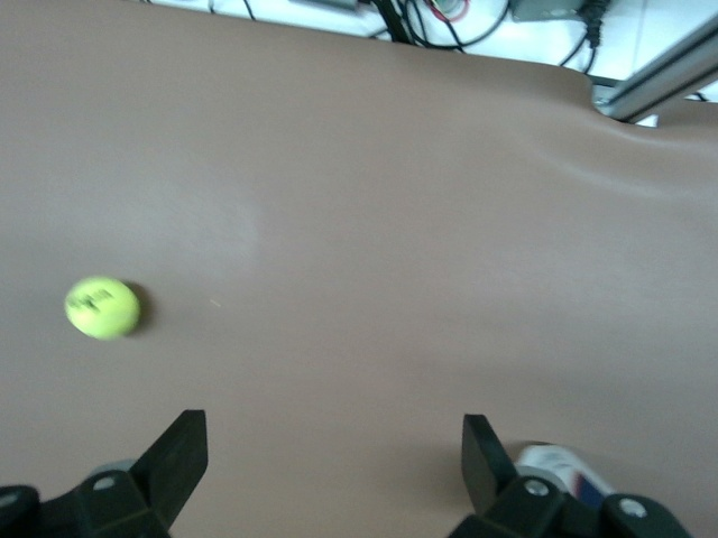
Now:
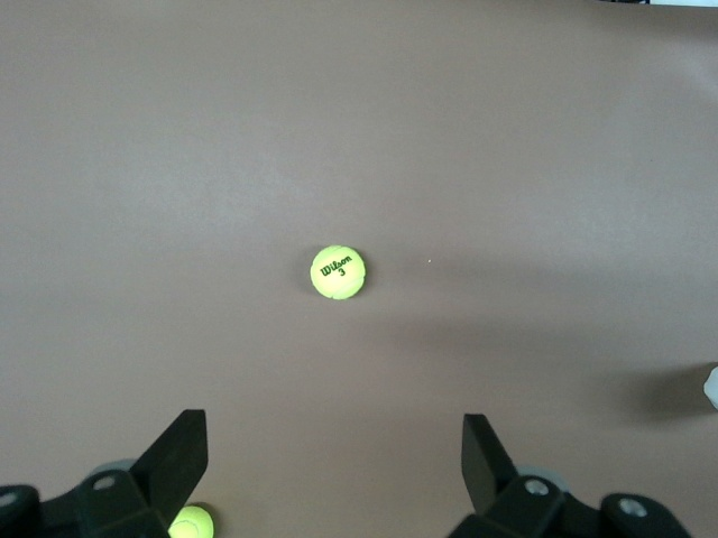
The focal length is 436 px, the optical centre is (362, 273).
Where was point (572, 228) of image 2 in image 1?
[372, 278]
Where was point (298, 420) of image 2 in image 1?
[57, 472]
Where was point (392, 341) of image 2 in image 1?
[167, 389]
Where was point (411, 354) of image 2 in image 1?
[187, 406]
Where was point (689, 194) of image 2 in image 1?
[502, 251]
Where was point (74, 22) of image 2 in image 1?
out of view
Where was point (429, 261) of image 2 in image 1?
[212, 303]
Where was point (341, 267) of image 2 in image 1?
[94, 301]
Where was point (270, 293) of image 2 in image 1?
[39, 325]
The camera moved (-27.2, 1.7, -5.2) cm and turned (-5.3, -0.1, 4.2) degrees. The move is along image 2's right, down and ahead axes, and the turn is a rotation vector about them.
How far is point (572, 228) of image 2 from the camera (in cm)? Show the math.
Same point in image 1: (372, 278)
Lens distortion: small
With the camera's turn undone = (372, 278) rotated by (5.3, 0.1, -4.2) degrees = (372, 237)
Shift in x = 372 - 572 = -200 px
Pixels from centre = 372 - 362 = 10 px
Depth = (focal length * move right - pixels from centre * move ahead) / shift = (436 * (-27.2) - 10 * (-5.2)) / (-200) = (-11859.2 - (-52)) / (-200) = -11807.2 / (-200) = 59.0 cm
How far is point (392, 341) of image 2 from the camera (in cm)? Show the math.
Same point in image 1: (167, 389)
Lens distortion: small
With the camera's turn undone = (167, 389) rotated by (5.3, 0.1, -4.2) degrees = (179, 360)
Shift in x = 179 - 392 = -213 px
Pixels from centre = 179 - 362 = -183 px
Depth = (focal length * move right - pixels from centre * move ahead) / shift = (436 * (-27.2) - (-183) * (-5.2)) / (-213) = (-11859.2 - 951.6) / (-213) = -12810.8 / (-213) = 60.1 cm
